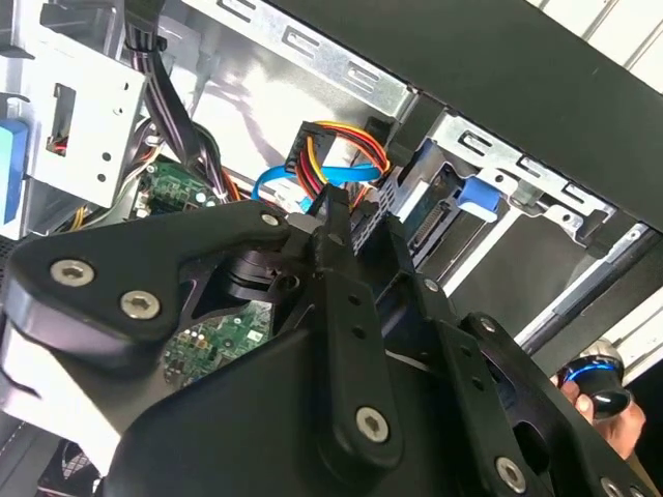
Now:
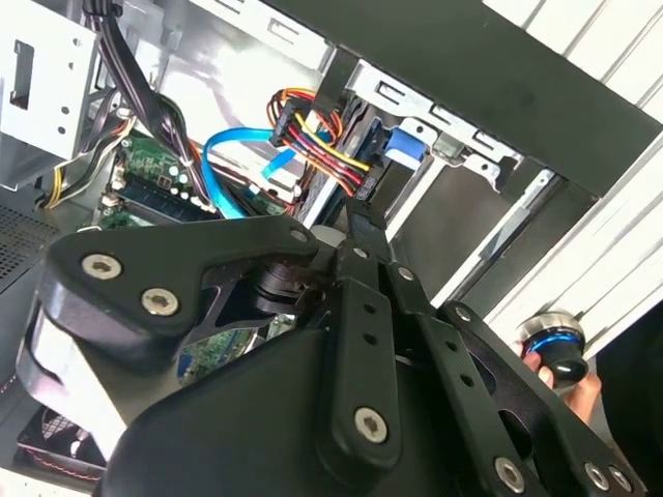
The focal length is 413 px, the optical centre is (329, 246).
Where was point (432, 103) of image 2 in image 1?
[521, 154]
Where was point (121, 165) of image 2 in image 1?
[146, 191]
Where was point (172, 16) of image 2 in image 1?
[209, 41]
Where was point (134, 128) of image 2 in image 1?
[160, 154]
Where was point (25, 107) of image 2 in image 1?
[63, 153]
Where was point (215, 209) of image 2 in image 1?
hidden
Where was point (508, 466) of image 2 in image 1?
on the gripper
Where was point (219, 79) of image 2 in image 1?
[248, 101]
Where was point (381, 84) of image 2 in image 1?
[467, 134]
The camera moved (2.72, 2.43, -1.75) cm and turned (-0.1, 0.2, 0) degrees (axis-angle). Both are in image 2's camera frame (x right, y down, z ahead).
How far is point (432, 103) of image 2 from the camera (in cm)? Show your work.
Same point in image 1: (521, 154)
Lens distortion: small
With the camera's turn undone = (521, 154) rotated by (0.1, -0.2, 0) degrees = (519, 153)
Disparity in x = 519 - 432 = 87 px
Pixels from centre = 519 - 329 = 190 px
Depth = (focal length × move right - pixels from centre × move ahead) / disparity = (413 × 2.72 - 190 × (-1.75)) / 87 = (1123.36 - (-332.5)) / 87 = 1455.86 / 87 = 16.7 cm
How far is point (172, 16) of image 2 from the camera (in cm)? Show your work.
Same point in image 1: (209, 41)
Lens distortion: small
With the camera's turn undone = (209, 41) rotated by (0.1, -0.2, 0) degrees = (207, 40)
Disparity in x = 207 - 172 = 35 px
Pixels from centre = 207 - 329 = -122 px
Depth = (focal length × move right - pixels from centre × move ahead) / disparity = (413 × 2.72 - (-122) × (-1.75)) / 35 = (1123.36 - 213.5) / 35 = 909.86 / 35 = 26.0 cm
